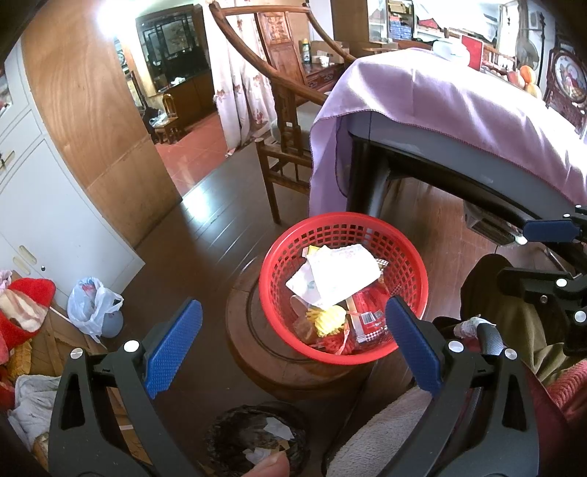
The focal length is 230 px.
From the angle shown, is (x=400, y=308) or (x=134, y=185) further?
(x=134, y=185)

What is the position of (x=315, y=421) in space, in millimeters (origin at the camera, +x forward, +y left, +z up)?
(549, -67, -607)

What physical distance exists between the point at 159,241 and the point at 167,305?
0.44 metres

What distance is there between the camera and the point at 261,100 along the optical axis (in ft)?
5.47

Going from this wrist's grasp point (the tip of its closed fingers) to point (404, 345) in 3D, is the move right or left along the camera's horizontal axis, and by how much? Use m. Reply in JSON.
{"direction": "right", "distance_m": 0.049}

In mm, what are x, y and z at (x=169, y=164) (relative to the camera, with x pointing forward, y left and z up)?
(2024, 1306, 741)

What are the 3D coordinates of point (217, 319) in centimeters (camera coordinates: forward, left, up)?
(82.0, 30.8, -33.4)

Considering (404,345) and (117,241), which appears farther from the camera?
(117,241)

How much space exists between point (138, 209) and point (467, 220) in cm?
170.5

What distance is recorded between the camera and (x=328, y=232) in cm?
34.0

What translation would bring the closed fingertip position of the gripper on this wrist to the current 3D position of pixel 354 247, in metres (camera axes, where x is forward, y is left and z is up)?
(0.187, -0.087, 0.018)

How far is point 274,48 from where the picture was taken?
63.8 cm

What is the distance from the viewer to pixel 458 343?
0.06 meters

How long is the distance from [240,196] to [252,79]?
1.06 metres

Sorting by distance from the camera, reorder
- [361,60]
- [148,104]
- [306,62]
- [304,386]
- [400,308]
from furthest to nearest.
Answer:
[148,104] → [306,62] → [304,386] → [361,60] → [400,308]

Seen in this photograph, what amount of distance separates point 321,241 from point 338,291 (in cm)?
10.0

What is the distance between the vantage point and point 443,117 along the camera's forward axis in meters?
0.21

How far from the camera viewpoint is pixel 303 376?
348 mm

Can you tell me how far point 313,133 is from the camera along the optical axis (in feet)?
0.95

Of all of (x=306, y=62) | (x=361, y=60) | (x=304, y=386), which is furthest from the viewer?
(x=306, y=62)

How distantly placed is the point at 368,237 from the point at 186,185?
5.733 feet

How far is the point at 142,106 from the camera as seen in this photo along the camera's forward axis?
8.064 ft

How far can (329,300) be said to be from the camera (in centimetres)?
26.3

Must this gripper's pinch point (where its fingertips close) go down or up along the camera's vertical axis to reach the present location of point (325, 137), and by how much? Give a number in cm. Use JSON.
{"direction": "up", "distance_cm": 17.7}

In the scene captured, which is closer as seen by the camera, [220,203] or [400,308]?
[400,308]

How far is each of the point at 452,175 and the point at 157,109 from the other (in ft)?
12.32

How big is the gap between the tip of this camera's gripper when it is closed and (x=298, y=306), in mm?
233
